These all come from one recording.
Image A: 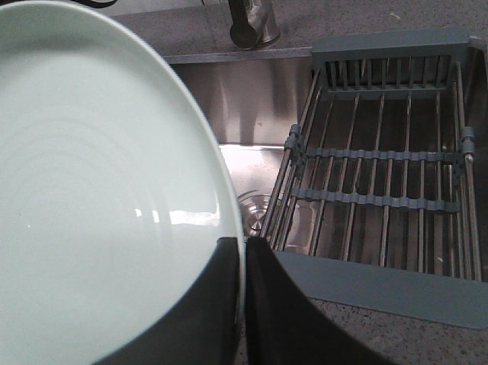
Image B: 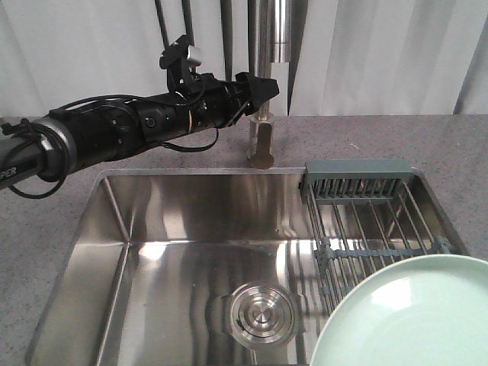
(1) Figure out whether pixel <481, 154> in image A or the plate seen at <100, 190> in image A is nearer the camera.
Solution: plate seen at <100, 190> in image A
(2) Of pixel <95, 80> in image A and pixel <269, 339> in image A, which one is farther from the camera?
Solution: pixel <95, 80> in image A
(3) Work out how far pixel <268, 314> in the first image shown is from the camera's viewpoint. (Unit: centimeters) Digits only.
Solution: 7
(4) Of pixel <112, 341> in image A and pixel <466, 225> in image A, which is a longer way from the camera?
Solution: pixel <466, 225> in image A
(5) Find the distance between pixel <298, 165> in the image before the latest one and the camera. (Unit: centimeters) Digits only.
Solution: 45
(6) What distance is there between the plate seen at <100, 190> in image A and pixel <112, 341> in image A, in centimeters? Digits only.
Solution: 6
